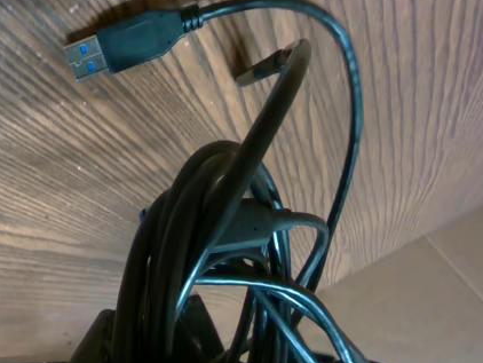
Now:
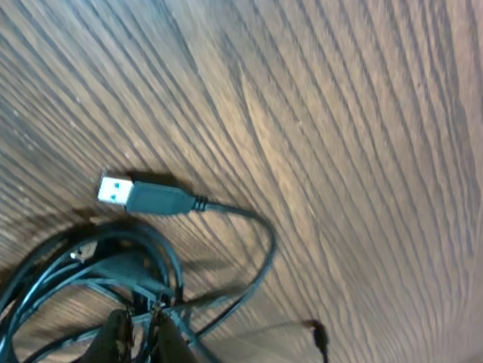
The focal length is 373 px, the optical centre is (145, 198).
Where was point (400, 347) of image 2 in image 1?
[361, 228]
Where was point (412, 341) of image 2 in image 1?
[374, 223]
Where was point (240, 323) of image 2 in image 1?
hidden
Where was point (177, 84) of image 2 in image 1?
out of view
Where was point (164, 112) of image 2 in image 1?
out of view
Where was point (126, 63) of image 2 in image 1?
out of view
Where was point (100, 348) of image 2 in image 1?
on the gripper
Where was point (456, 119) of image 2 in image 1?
out of view
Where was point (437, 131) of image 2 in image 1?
out of view
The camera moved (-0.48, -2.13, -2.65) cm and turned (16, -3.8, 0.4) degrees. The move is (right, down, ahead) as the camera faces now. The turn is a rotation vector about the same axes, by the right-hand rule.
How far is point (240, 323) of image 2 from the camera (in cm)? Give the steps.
Same point in image 1: hidden, so can't triangulate
Estimated depth ≈ 27.8 cm
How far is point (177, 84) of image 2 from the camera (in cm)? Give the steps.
Same point in image 1: out of view, so can't triangulate
Estimated depth ≈ 13.8 cm
